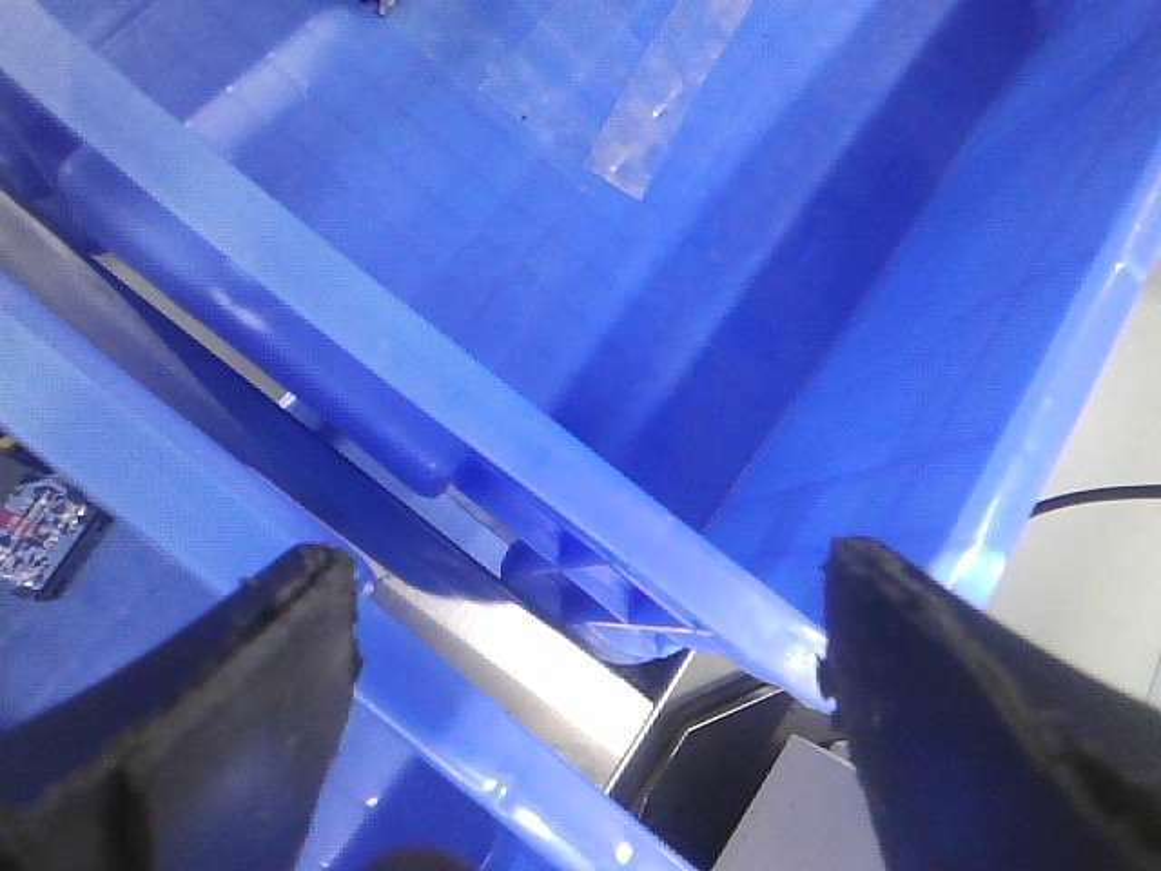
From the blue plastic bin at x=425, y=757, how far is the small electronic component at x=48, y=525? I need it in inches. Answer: 6.7
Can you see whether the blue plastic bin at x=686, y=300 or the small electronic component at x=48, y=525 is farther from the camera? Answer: blue plastic bin
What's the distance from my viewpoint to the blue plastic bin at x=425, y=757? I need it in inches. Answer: 6.7
